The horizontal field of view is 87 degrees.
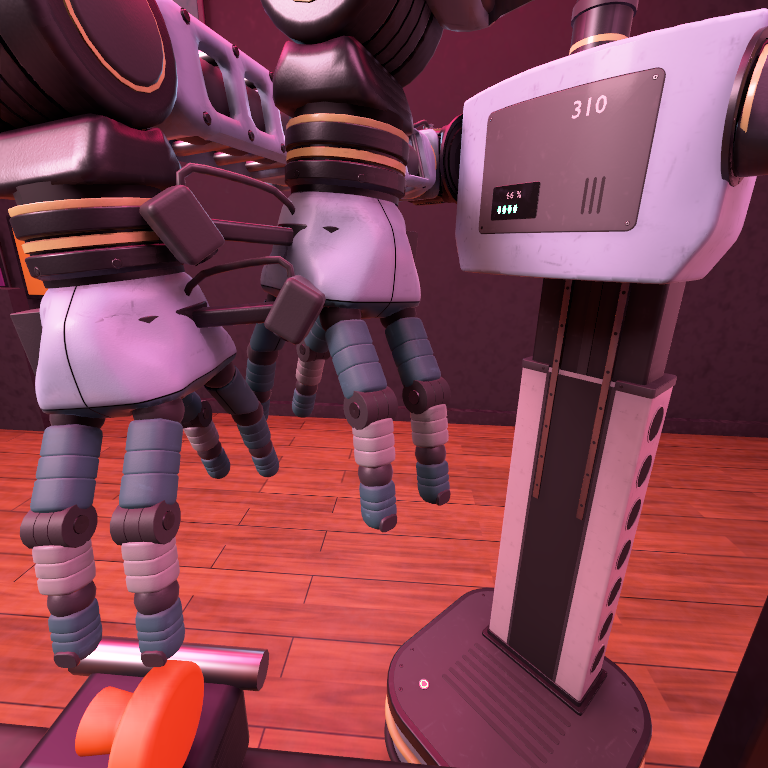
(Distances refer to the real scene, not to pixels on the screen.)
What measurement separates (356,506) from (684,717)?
48.00 inches

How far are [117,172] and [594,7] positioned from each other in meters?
0.539

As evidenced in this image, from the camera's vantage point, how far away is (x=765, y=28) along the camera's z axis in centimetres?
33.3

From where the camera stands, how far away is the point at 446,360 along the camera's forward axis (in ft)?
8.617

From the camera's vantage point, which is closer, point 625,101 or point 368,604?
point 625,101

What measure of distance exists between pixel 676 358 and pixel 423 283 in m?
1.638

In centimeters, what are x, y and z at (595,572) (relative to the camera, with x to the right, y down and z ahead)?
(37.0, 32.9, 70.9)

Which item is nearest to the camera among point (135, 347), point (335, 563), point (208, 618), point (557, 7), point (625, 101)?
point (135, 347)

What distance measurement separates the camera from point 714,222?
386 mm

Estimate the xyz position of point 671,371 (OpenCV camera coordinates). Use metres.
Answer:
(1.803, -0.078, 2.544)

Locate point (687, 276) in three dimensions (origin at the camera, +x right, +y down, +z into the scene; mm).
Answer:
(330, -117, 441)

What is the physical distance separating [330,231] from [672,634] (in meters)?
1.611

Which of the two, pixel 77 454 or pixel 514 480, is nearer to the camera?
pixel 77 454

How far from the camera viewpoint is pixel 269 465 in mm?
279

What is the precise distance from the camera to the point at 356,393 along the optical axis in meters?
0.174

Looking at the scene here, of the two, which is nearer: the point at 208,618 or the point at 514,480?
the point at 514,480

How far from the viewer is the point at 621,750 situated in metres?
0.728

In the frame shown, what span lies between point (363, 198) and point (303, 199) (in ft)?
0.090

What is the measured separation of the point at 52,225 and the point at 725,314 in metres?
3.150

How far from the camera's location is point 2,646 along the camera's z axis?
3.791 feet

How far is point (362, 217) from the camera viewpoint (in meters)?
0.179

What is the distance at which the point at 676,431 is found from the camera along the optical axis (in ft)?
8.569

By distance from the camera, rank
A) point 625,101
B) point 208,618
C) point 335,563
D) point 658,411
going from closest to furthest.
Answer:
point 625,101 → point 658,411 → point 208,618 → point 335,563
